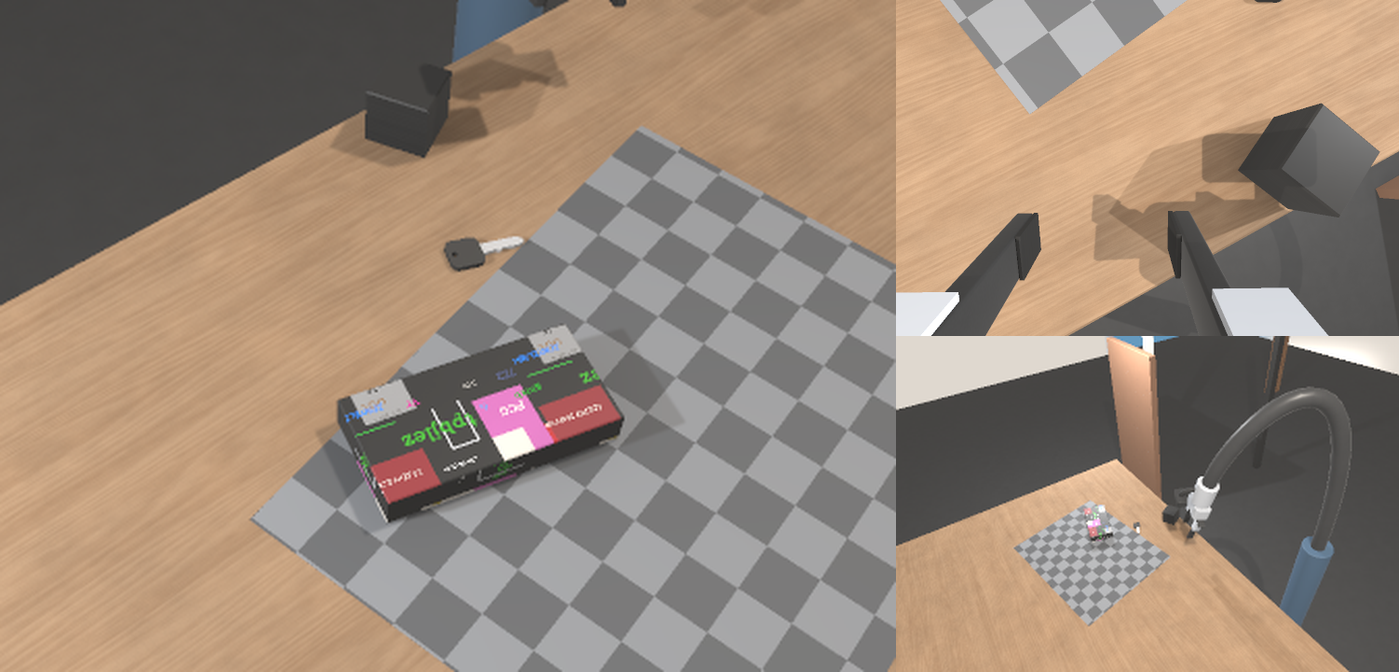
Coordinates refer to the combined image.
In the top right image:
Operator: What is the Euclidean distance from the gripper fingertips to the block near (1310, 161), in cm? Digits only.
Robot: 11.8
